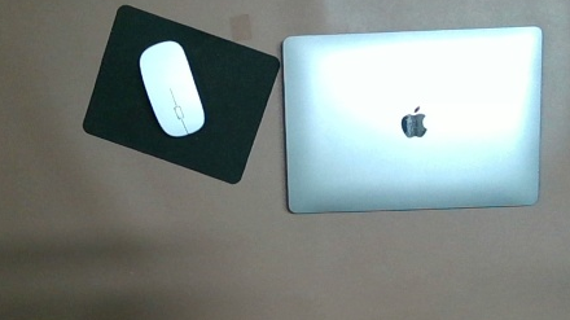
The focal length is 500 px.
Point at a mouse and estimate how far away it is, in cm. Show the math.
Position in the image: (165, 66)
Edges: (156, 43), (185, 134)
Size in the image = √((185 − 156)² + (134 − 43)²) = 96 px
Actual size ≈ 11.3 cm
Distance = focal length × actual size ÷ size in the image = 500 × 11.3 ÷ 96 = 58.9 cm
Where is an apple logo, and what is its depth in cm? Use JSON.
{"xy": [412, 122], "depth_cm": 60.1}
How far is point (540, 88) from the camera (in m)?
0.595
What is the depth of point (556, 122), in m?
0.600
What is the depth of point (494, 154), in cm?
60.2
